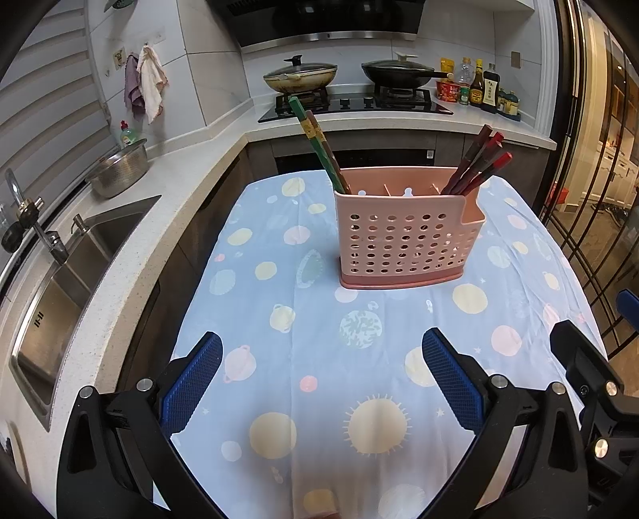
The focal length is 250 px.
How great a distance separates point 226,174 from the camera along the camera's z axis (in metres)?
0.630

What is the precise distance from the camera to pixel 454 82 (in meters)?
0.896

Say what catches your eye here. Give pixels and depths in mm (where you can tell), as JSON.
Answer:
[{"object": "pink perforated utensil holder", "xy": [403, 236], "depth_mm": 261}, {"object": "steel sink", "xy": [68, 288]}, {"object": "metal colander", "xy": [120, 168], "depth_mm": 554}, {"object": "planet-print cloth", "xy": [320, 359], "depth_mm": 263}, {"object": "brown chopstick", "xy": [327, 147], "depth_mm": 204}]

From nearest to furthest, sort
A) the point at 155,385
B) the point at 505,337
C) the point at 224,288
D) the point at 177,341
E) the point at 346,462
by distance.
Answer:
the point at 155,385 < the point at 346,462 < the point at 505,337 < the point at 177,341 < the point at 224,288

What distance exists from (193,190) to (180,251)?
13.9 centimetres

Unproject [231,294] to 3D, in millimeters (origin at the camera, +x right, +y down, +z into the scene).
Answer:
(-130, 52, 339)

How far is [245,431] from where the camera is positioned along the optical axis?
0.683 feet

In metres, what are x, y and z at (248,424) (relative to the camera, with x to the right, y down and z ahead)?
(-0.078, 0.179, 0.214)

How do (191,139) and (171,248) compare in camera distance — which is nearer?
(171,248)

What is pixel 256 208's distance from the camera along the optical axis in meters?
0.484

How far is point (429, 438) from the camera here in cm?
18.4

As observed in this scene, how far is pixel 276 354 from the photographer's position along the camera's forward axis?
27.2cm

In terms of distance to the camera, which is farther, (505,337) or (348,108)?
(348,108)

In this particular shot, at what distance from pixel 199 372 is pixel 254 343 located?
211 millimetres

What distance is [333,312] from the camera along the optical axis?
12.00 inches

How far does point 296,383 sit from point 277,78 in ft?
3.295

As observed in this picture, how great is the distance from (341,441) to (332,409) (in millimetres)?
38

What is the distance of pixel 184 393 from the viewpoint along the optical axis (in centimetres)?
7.0
